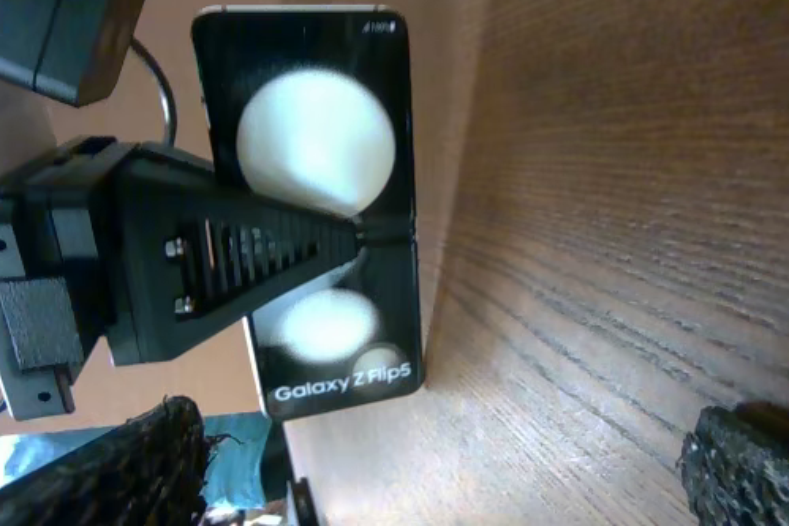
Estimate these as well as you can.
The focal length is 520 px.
If I'm looking through this camera, how far away is the phone near (302, 65)? I need it in cm. A rough figure will do. Format: JSON
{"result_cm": 16}

Which direction, up or down in its own view, must the hand go to point right at the phone near (302, 65)? Format: JSON
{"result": "up"}

Compared with the jaws, is the phone near (302, 65) on the left or the right? Format: JSON
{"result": "left"}

